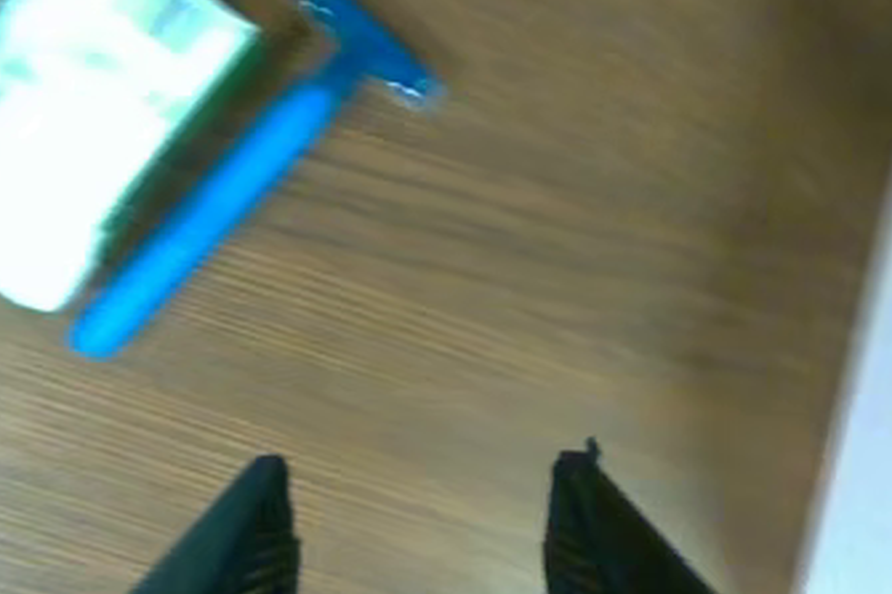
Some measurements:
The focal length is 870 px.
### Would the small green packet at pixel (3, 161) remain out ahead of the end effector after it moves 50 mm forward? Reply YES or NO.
YES

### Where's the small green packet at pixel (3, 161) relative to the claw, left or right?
Looks like left.

